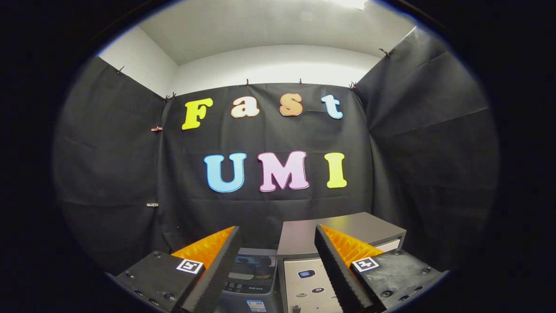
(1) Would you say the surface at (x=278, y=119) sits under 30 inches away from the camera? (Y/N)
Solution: N
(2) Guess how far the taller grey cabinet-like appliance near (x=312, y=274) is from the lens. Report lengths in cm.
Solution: That's 32 centimetres.
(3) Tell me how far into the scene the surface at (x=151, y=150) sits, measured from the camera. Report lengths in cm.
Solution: About 95 centimetres.
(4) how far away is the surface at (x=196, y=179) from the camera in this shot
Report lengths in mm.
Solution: 1018 millimetres.
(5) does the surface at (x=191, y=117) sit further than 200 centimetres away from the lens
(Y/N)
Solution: N
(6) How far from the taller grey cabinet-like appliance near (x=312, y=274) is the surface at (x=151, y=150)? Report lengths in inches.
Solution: Approximately 54 inches.
